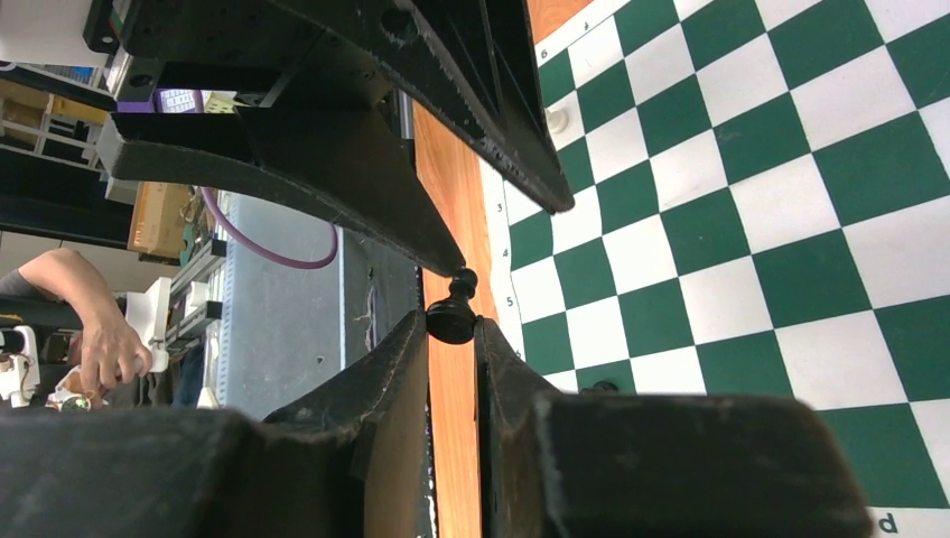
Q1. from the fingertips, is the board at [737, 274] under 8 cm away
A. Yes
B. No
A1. B

